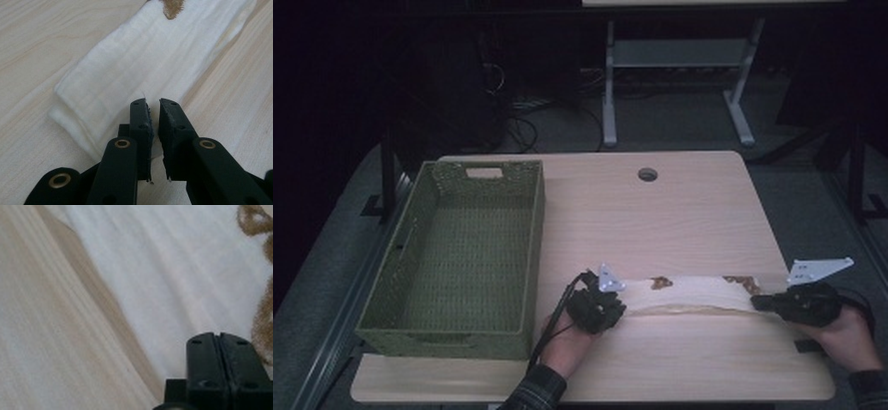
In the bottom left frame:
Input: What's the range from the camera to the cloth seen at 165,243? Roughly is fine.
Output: Around 0.15 metres
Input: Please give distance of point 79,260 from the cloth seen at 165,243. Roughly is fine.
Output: Around 0.04 metres
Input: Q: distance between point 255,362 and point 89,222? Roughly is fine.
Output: Around 0.11 metres
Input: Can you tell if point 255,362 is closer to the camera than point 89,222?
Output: Yes
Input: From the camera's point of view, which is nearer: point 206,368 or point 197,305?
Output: Point 206,368
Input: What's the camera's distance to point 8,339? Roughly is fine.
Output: Around 0.14 metres
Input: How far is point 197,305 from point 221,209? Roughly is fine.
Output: Around 0.05 metres
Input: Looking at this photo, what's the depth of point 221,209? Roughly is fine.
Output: Around 0.14 metres
